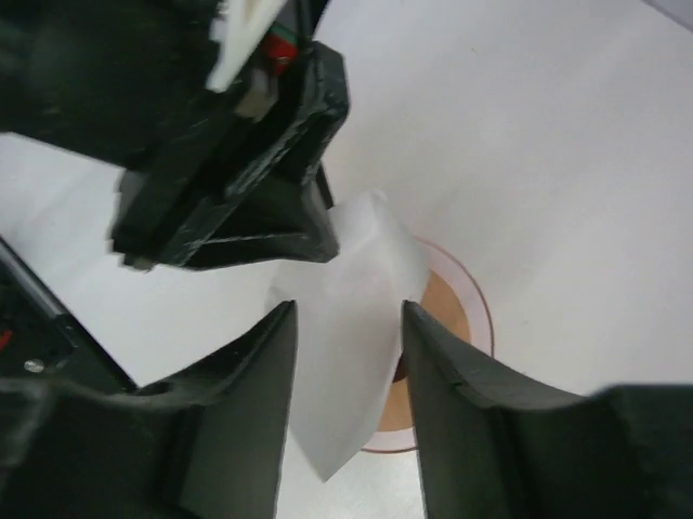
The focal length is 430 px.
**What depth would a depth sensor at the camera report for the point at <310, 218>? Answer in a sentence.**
Seen from the camera, the point at <310, 218> lies at a depth of 17.6 cm.

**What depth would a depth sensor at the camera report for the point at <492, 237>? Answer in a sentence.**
Seen from the camera, the point at <492, 237> lies at a depth of 44.4 cm.

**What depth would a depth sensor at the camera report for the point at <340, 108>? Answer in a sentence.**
Seen from the camera, the point at <340, 108> lies at a depth of 11.2 cm.

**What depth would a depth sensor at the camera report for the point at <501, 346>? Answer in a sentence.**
Seen from the camera, the point at <501, 346> lies at a depth of 42.0 cm.

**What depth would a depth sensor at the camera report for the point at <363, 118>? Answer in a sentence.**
Seen from the camera, the point at <363, 118> lies at a depth of 48.1 cm.

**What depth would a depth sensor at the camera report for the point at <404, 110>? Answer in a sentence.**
Seen from the camera, the point at <404, 110> lies at a depth of 48.0 cm.

